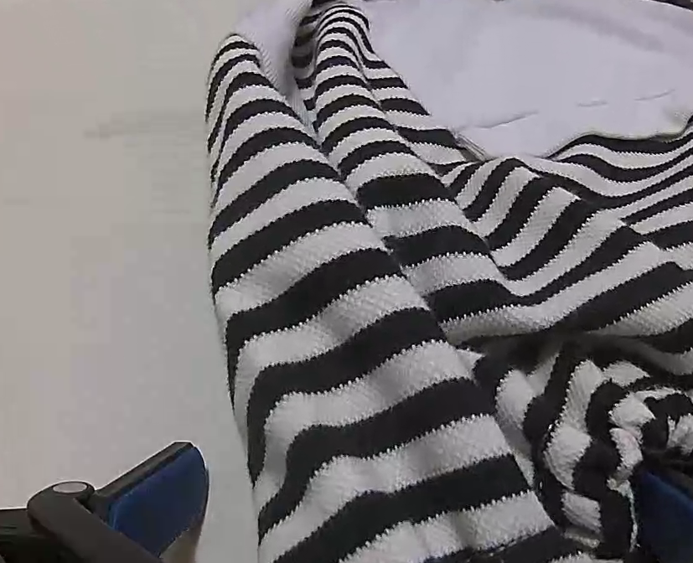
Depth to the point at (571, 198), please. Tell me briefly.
The point at (571, 198) sits about 16.9 centimeters away.

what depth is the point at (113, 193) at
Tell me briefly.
About 20.5 centimeters.

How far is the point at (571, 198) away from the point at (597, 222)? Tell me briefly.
Close to 1.2 centimeters.

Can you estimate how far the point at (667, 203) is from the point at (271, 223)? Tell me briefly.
About 12.5 centimeters, straight-line.

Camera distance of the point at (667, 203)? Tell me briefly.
The point at (667, 203) sits about 18.2 centimeters away.

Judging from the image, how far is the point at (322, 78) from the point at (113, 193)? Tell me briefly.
Best guess: 8.3 centimeters.

